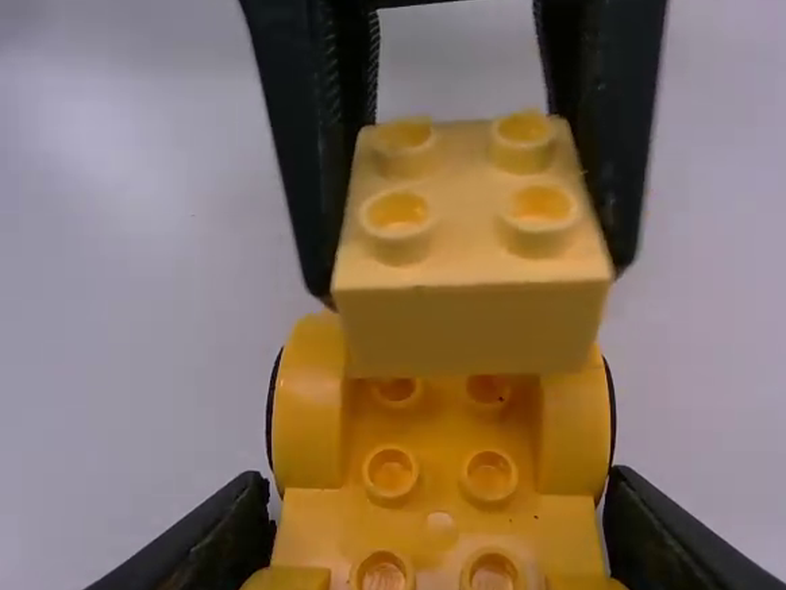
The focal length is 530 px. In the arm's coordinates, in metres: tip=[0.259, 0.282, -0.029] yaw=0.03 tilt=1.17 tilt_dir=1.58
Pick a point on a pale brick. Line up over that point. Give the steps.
Pale brick: pixel (466, 324)
Where the gripper would land: (437, 500)
Offset right in the picture: about 0.002 m
Offset up in the picture: about 0.006 m
Picture right, in the arm's axes = (cos(yaw), sin(yaw)) = (cos(0.03), sin(0.03)) = (1.000, 0.030)
Picture up, in the arm's axes = (-sin(yaw), cos(yaw)) = (-0.030, 1.000)
Move = offset right * picture right + offset up * picture up = 0.002 * (1.000, 0.030) + 0.006 * (-0.030, 1.000) = (0.002, 0.006) m
Goal = tip + move = (0.259, 0.282) + (0.002, 0.006) = (0.261, 0.288) m
Distance to move = sqrt(0.002^2 + 0.006^2) = 0.006 m
Lined up to begin with (within 0.02 m)? 0.006 < 0.02, so yes
